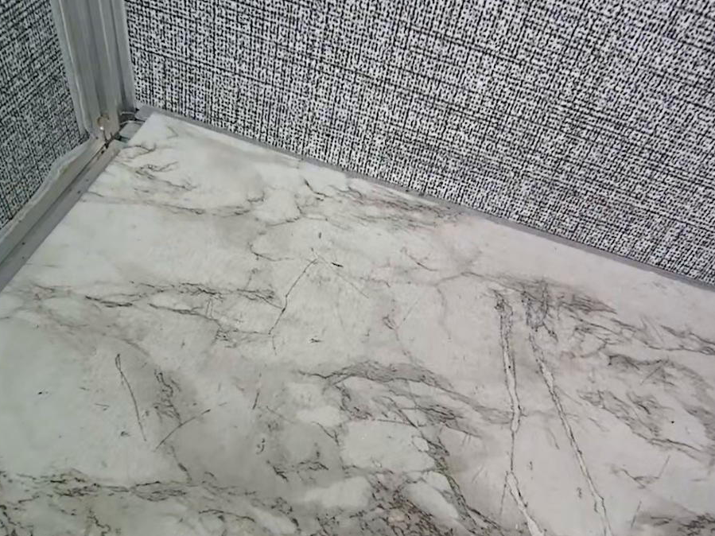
**Point 364,412: less than 200 mm from camera?**
no

**Point 238,435: less than 100 mm from camera?**
no

**Point 282,402: less than 800 mm from camera?**
yes

**Point 489,522: less than 500 mm from camera?**
yes

**Point 579,222: less than 300 mm from camera?**
no

**Point 558,364: less than 200 mm from camera?**
no

